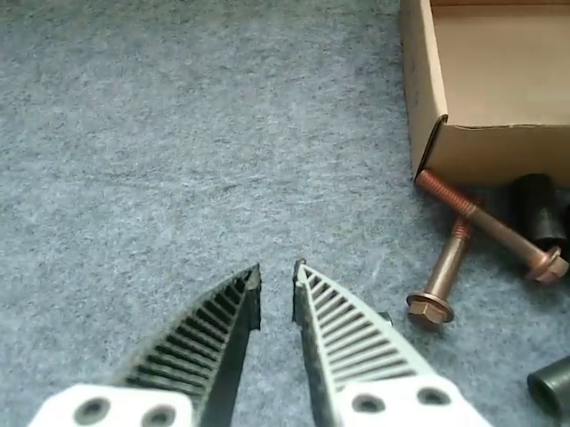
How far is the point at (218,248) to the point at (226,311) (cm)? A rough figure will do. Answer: 10 cm
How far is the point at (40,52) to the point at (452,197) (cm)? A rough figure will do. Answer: 30 cm
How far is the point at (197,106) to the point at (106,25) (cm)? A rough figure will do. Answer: 12 cm
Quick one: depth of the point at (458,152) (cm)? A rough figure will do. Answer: 18 cm
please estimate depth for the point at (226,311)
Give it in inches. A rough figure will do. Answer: 4 in
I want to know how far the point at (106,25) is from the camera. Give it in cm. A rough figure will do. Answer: 31 cm
